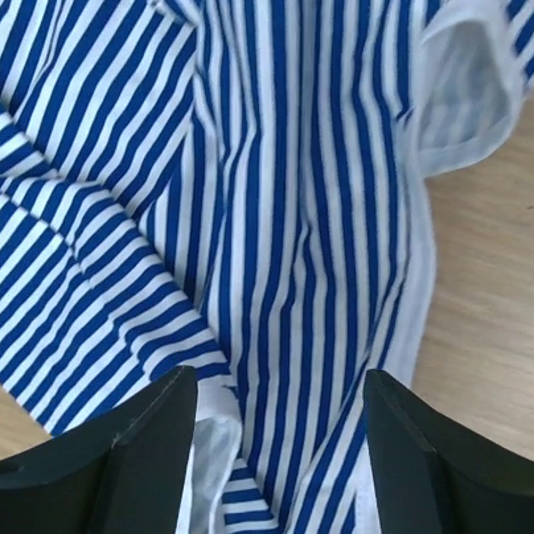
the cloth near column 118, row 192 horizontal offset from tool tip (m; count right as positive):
-0.071
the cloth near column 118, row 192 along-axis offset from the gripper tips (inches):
4.1
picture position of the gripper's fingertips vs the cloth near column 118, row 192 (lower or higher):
lower
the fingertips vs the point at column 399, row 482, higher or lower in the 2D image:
higher
